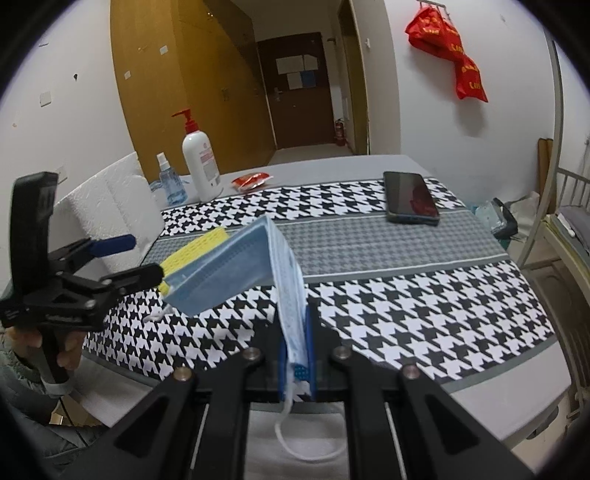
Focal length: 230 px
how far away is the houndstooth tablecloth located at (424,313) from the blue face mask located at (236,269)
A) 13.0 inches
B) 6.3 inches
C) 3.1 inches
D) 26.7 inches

B

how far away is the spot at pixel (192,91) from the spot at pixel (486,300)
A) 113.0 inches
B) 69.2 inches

B

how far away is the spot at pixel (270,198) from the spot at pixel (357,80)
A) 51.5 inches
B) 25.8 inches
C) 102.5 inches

C

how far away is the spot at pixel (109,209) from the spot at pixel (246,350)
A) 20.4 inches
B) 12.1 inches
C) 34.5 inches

B

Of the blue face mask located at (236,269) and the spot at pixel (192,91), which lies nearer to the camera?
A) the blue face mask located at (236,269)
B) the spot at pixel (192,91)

A

